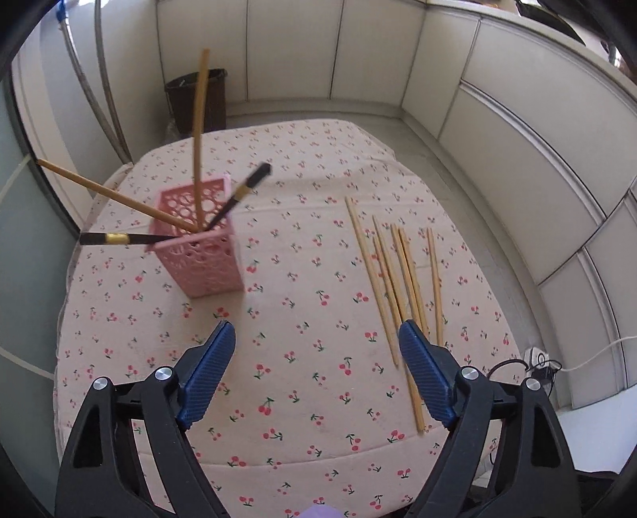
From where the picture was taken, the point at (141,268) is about 255 mm away.
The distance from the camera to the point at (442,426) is 186 mm.
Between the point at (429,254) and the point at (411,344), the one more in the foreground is the point at (411,344).
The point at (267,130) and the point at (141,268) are 352 mm apart.
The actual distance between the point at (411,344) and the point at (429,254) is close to 244 mm.
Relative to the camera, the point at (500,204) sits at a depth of 645 mm.
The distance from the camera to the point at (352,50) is 810 mm.
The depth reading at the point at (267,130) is 440 mm.
